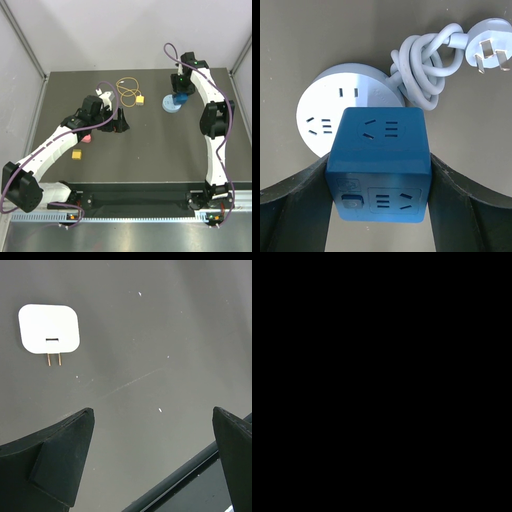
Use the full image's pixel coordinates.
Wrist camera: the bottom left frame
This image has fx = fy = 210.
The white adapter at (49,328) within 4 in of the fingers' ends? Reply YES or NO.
NO
